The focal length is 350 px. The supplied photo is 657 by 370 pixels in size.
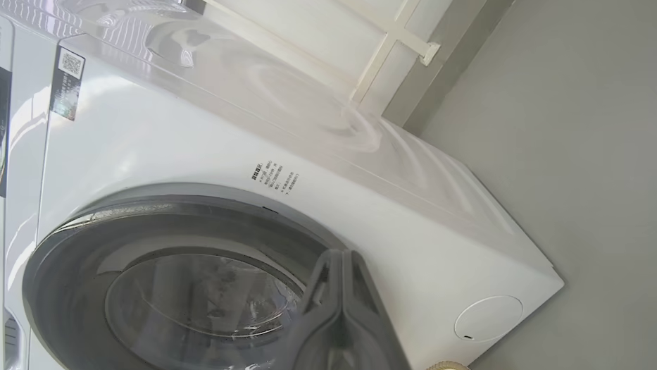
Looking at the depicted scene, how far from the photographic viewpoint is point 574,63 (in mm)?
729

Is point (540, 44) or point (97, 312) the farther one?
point (540, 44)

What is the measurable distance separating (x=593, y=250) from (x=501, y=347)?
0.219 m

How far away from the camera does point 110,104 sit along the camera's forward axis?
0.345 metres

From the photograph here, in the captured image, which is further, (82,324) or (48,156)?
(82,324)

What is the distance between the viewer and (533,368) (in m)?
0.498

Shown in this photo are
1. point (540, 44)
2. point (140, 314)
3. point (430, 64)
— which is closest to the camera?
point (140, 314)

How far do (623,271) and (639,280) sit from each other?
24mm

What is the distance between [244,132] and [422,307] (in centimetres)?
35.2

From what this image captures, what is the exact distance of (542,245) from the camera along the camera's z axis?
0.593m

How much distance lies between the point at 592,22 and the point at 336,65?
814 millimetres

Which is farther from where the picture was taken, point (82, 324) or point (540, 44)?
point (540, 44)

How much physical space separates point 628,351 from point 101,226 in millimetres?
648

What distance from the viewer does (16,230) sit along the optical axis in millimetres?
406

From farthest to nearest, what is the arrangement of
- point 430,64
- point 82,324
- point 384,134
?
point 430,64 → point 384,134 → point 82,324

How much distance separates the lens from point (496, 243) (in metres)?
0.484

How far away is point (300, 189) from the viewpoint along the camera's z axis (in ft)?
1.301

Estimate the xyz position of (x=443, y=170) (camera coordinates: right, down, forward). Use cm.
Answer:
(23.5, -2.8, 71.6)

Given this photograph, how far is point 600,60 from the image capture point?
671 mm

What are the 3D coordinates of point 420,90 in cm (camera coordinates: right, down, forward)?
(31.0, -31.9, 122.4)

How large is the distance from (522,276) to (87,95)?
0.571 metres

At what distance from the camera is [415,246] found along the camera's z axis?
0.441 metres

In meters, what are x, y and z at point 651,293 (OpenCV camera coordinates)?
(0.414, 0.136, 0.409)
